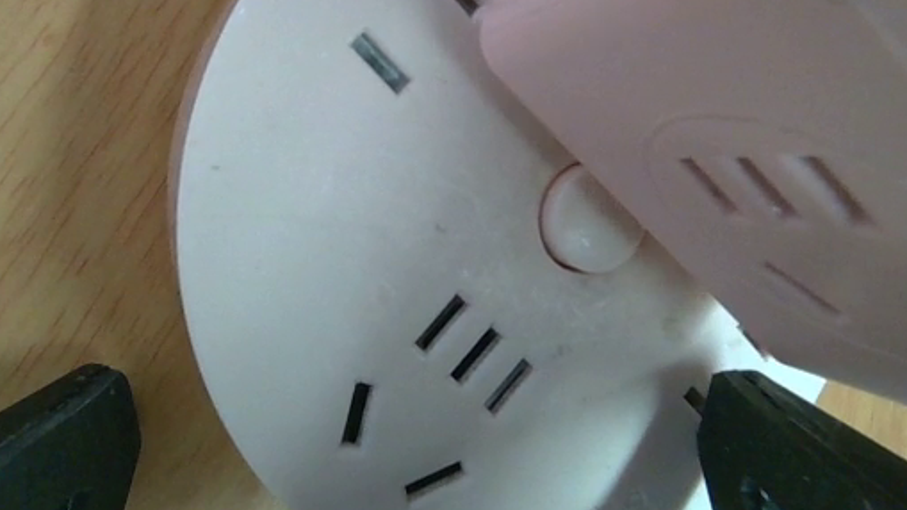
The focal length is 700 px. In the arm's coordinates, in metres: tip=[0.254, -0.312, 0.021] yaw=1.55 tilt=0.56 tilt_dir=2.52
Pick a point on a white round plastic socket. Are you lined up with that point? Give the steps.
White round plastic socket: at (460, 405)
Where the gripper would land: (417, 407)
Error right in the picture ~ 0.001 m
Error up in the picture ~ 0.004 m
Picture right, in the arm's axes = (cos(yaw), sin(yaw)) = (cos(1.55), sin(1.55)) = (0.021, 1.000)
Picture up, in the arm's axes = (-sin(yaw), cos(yaw)) = (-1.000, 0.021)
Move = error right * picture right + error up * picture up = 0.001 * (0.021, 1.000) + 0.004 * (-1.000, 0.021) = (-0.004, 0.001) m
Goal = tip + move = (0.254, -0.312) + (-0.004, 0.001) = (0.250, -0.311) m
Length of the move = sqrt((-0.004)**2 + 0.001**2) = 0.004 m
Lined up (within 0.02 m)? 0.004 < 0.02, so yes
